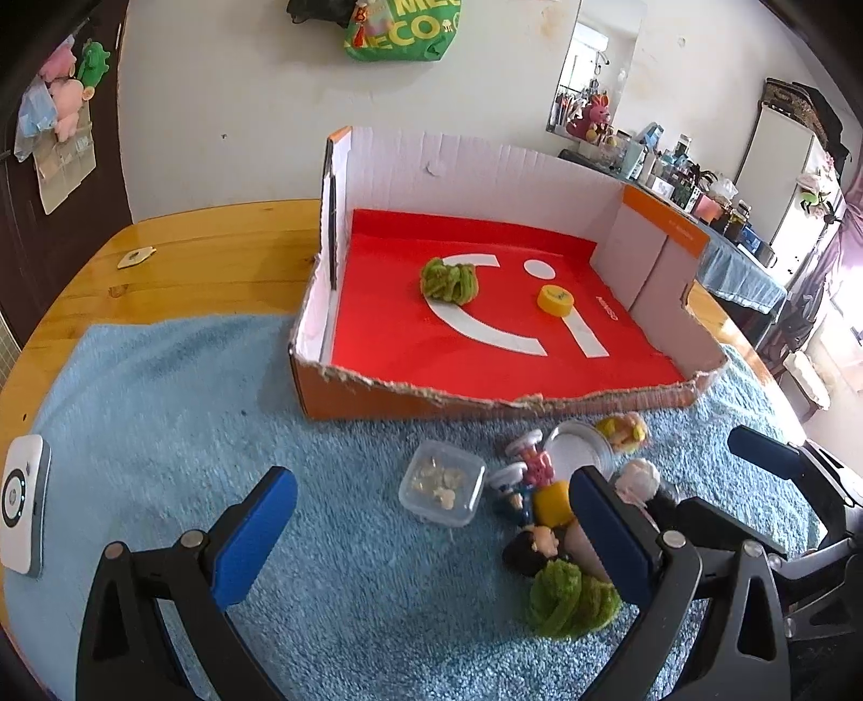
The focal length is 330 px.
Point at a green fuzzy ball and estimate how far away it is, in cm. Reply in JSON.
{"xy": [451, 283], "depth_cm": 21.4}
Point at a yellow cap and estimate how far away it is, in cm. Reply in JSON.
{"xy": [553, 300], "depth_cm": 24.0}
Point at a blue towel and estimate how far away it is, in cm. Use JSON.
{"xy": [163, 422], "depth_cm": 13.6}
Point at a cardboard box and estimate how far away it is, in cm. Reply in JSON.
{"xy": [648, 249], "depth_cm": 24.4}
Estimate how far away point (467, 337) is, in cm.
20.9
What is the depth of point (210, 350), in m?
0.172
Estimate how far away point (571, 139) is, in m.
1.009
